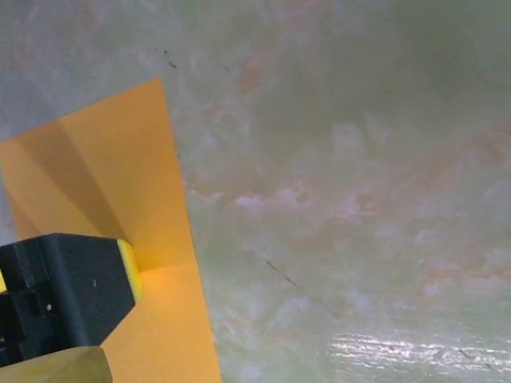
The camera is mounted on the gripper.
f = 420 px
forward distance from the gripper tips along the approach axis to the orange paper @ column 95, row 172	0.172m
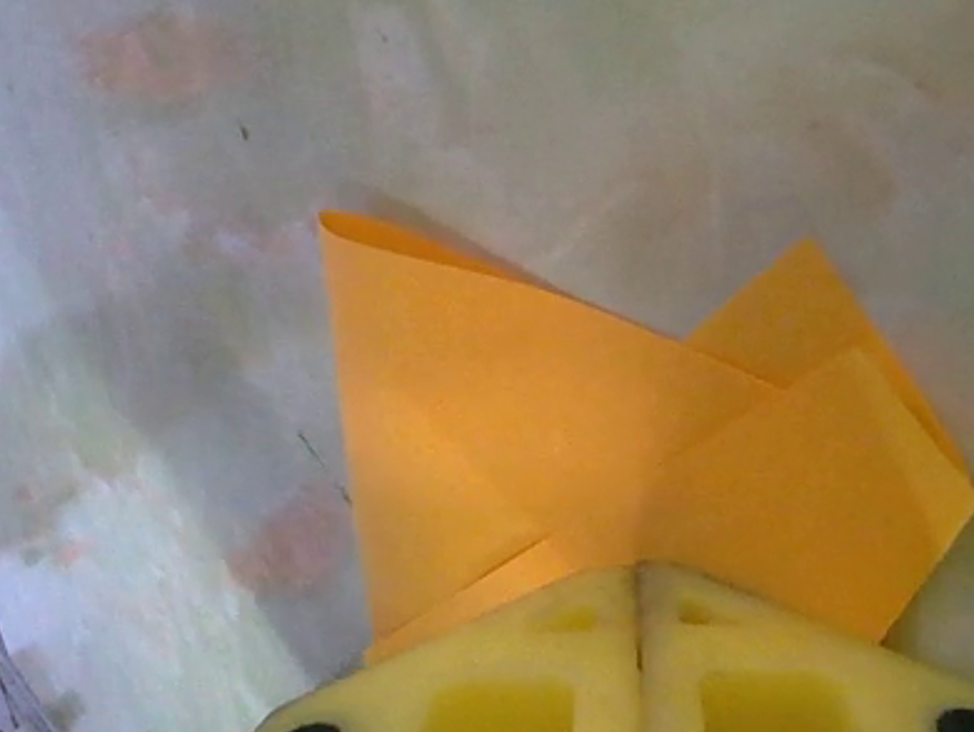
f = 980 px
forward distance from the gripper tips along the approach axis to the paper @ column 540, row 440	0.013m
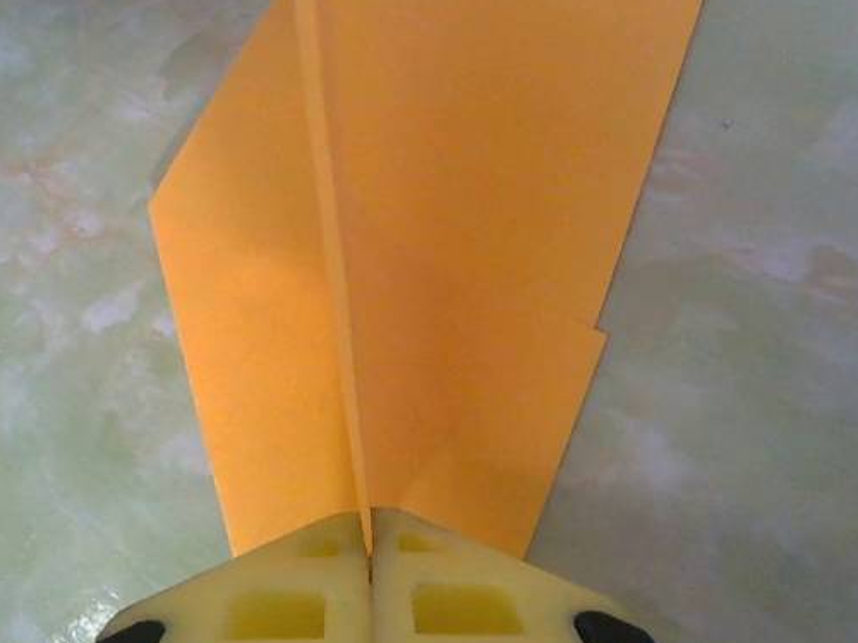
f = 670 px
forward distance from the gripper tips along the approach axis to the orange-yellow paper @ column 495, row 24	0.080m
